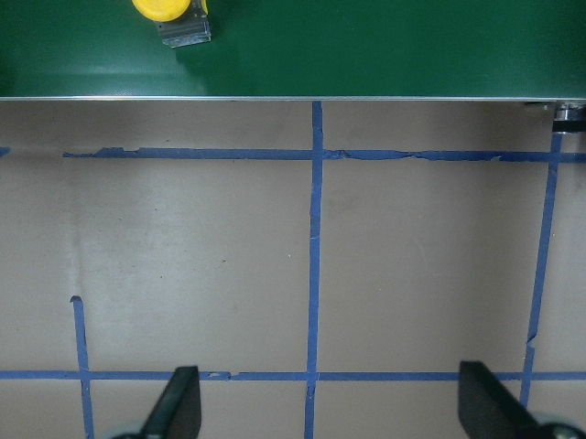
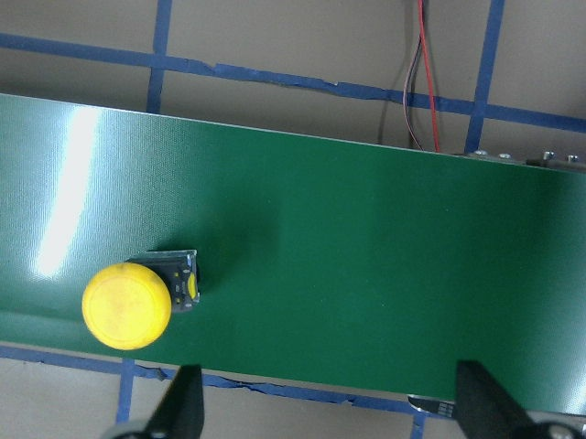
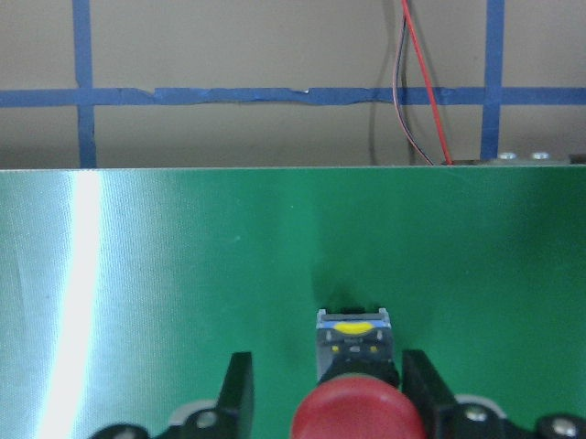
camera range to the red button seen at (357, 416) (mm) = 116
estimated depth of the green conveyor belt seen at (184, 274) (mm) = 191
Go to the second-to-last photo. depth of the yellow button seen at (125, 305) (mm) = 202
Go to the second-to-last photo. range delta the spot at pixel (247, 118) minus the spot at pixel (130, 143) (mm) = 63
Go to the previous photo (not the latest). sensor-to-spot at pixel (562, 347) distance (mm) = 261
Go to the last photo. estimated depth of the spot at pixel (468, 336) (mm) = 191
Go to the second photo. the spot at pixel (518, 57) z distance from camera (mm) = 305
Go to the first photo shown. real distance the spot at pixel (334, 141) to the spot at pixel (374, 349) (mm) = 225
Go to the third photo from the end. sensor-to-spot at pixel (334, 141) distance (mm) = 416
